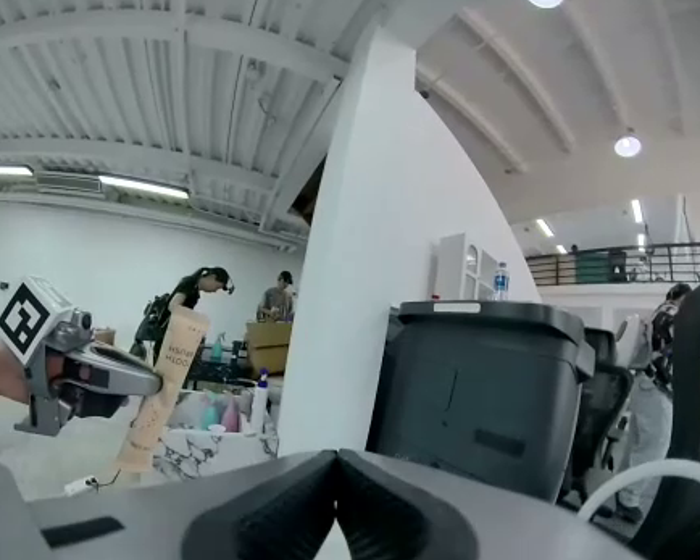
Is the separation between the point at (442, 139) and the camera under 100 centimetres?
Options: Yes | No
No
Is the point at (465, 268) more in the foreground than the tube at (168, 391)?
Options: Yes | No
No
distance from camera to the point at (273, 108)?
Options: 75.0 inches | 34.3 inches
75.0 inches
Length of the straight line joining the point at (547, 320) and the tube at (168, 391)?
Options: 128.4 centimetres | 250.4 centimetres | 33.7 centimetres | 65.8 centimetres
65.8 centimetres
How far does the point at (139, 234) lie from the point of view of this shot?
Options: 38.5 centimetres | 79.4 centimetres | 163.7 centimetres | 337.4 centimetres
337.4 centimetres
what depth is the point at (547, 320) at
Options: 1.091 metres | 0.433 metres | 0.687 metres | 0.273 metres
0.433 metres
